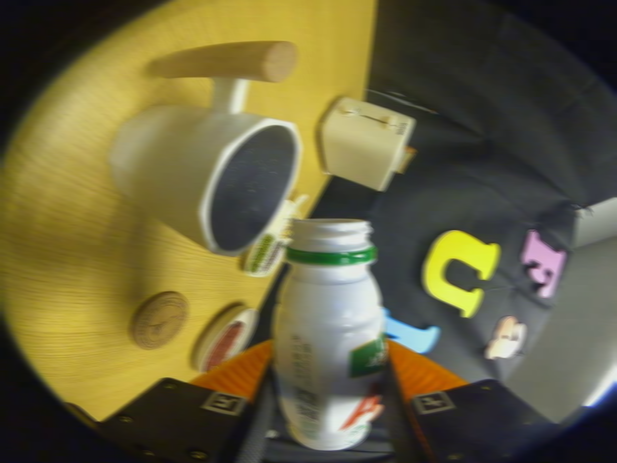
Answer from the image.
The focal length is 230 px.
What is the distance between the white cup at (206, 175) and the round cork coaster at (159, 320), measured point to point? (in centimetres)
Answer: 23.2 cm.
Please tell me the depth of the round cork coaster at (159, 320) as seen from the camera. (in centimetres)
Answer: 21.0 cm.
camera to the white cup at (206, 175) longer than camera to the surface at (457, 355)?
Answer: Nope.
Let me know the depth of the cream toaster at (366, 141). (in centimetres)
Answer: 38.4 cm.
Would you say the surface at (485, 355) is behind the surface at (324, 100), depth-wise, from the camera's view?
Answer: Yep.
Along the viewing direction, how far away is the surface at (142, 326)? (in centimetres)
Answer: 18.3 cm.
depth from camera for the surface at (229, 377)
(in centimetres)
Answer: 8.2 cm.
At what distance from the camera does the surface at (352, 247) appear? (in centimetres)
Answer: 8.5 cm.
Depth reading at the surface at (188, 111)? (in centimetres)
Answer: 10.3 cm.
